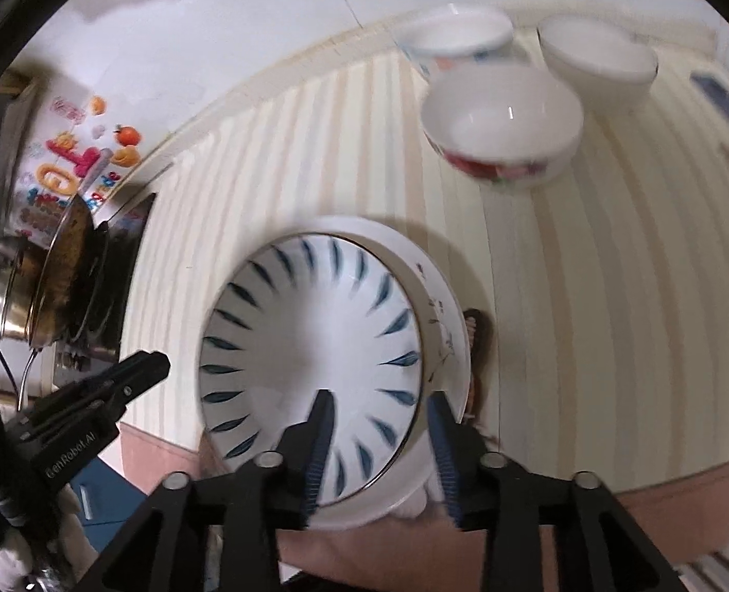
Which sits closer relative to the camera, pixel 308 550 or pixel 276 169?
pixel 308 550

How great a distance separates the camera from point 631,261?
159 mm

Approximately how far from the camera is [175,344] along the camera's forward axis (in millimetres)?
323

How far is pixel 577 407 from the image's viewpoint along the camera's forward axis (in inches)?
6.01

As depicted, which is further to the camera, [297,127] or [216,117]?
[216,117]

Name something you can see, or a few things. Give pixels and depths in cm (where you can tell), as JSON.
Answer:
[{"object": "dotted bowl", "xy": [457, 33]}, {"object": "pan", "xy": [68, 267]}, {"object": "blue plate", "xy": [310, 360], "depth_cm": 22.5}, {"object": "rose bowl", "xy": [503, 123], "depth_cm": 22.6}, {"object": "plain white bowl", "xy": [599, 56]}]

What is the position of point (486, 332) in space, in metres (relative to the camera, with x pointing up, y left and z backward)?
(-0.022, -0.077, -0.191)

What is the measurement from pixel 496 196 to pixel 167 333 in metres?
0.380

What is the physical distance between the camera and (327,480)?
17.4 centimetres

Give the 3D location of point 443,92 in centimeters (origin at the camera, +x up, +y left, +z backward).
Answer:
(15.7, -5.8, -20.3)

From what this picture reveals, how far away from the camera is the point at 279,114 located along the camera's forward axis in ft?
1.220

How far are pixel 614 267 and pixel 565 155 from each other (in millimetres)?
82

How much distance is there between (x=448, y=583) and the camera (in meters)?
0.145

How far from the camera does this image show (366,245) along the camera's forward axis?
0.628 feet

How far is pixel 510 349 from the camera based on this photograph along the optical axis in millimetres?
182

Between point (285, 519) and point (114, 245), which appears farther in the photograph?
point (114, 245)

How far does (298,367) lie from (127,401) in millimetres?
126

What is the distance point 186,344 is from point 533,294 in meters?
0.338
